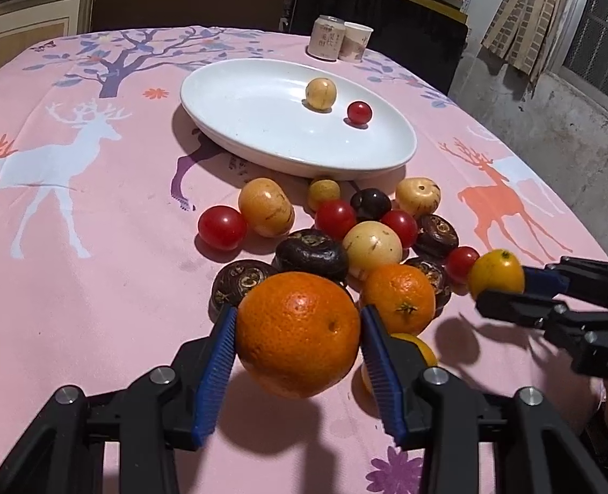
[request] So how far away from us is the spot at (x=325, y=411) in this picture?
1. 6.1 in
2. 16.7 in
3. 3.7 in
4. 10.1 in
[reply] 1
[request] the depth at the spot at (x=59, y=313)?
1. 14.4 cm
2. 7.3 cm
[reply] 1
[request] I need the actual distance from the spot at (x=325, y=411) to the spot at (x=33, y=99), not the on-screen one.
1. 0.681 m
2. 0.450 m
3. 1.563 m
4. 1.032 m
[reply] 2
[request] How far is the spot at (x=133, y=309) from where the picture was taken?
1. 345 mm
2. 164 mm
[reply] 2
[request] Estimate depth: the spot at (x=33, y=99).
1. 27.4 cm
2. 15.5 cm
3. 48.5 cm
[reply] 1
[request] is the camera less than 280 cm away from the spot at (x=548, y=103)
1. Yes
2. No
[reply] 1
